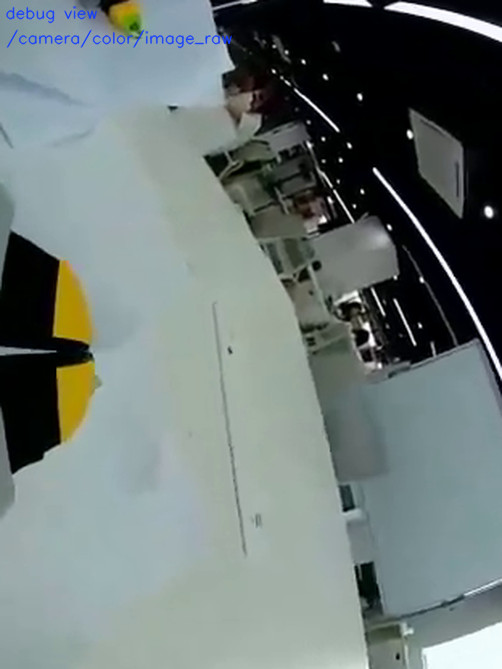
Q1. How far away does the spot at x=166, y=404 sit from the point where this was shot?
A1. 0.250 metres

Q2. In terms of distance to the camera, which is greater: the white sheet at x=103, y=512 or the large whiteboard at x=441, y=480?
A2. the large whiteboard

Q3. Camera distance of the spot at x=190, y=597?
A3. 0.175 metres

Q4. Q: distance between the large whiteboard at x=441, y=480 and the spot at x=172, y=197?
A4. 1.131 metres

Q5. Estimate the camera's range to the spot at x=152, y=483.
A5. 0.197 metres

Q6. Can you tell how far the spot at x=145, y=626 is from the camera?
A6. 0.129 metres

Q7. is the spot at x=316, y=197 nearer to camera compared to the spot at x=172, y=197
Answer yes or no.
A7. no

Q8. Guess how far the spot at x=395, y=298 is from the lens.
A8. 4.834 metres

